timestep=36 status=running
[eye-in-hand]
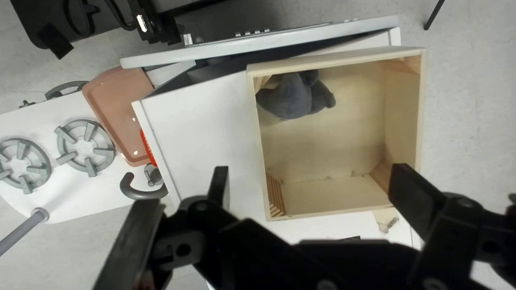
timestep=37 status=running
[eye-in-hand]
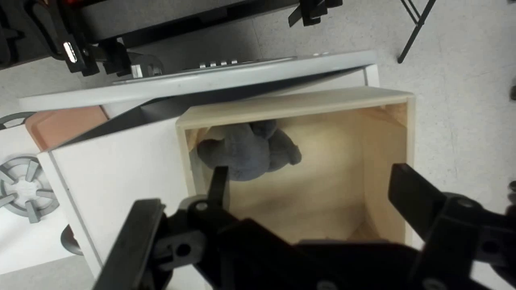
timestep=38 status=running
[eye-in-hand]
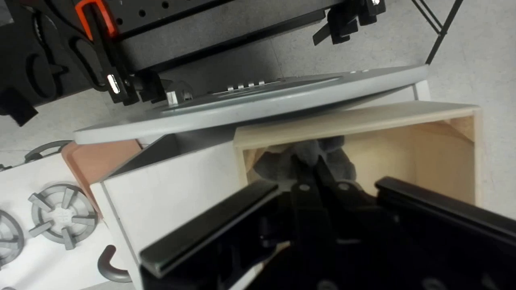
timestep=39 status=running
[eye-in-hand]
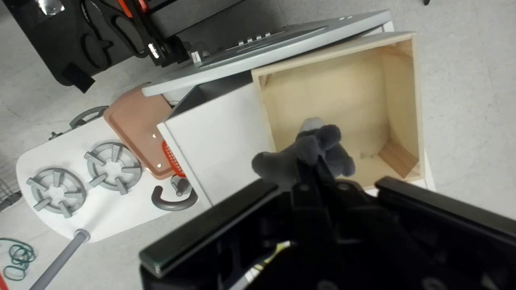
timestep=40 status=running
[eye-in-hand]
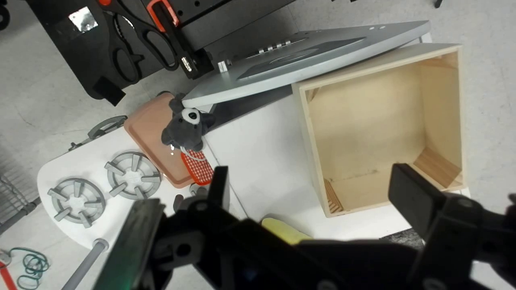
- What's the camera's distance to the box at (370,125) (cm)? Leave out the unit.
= 31.3
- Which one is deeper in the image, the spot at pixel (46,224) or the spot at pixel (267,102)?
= spot at pixel (46,224)
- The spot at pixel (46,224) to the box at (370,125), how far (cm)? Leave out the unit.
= 156.5
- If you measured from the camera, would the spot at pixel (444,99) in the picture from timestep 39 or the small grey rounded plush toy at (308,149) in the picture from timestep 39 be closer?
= small grey rounded plush toy at (308,149) in the picture from timestep 39
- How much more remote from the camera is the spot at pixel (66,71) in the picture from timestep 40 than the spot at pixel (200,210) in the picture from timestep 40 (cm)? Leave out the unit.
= 101.3
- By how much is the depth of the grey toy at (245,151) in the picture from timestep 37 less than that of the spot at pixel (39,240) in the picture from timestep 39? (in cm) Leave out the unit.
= 122.9
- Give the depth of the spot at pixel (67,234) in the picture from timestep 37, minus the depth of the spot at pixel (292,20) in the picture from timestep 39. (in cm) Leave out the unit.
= -52.0
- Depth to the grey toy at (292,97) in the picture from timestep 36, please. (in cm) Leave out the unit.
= 22.8
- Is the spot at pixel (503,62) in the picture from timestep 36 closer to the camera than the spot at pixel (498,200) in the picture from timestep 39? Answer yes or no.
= Yes.
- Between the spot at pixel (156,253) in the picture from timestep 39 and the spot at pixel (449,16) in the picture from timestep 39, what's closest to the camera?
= spot at pixel (156,253) in the picture from timestep 39
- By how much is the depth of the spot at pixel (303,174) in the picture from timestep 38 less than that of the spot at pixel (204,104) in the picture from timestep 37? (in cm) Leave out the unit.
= 8.2
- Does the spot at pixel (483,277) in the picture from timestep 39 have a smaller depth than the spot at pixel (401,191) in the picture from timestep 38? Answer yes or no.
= Yes.
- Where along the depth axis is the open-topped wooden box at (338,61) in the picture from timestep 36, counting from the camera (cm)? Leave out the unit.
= 21.6
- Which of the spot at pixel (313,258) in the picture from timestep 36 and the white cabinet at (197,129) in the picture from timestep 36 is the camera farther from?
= white cabinet at (197,129) in the picture from timestep 36
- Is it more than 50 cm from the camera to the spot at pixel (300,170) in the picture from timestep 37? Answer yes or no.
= No.
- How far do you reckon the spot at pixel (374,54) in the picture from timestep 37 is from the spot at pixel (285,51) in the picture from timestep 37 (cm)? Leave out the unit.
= 83.0
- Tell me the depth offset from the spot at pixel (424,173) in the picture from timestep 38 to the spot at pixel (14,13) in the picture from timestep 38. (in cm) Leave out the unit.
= 11.5
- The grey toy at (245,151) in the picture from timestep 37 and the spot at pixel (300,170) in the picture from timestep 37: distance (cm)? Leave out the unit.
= 7.3
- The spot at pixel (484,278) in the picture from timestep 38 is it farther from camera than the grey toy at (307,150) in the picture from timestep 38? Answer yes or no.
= No.
